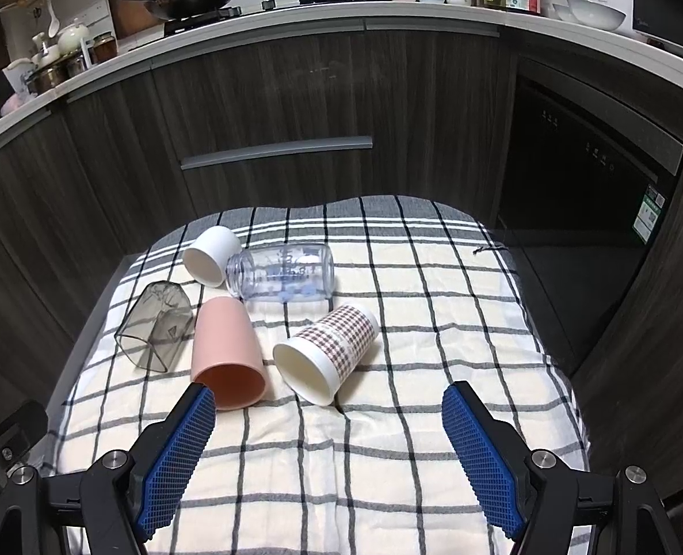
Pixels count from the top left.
Query: Work out how far the spot at (522,468) is from the camera's viewpoint.
Result: About 6.9 cm from the camera.
Query: What's the camera depth reading for the spot at (423,114)?
Result: 90.4 cm or so.
Query: how far the spot at (200,190) from the spot at (423,114)
Result: Around 72.6 cm.
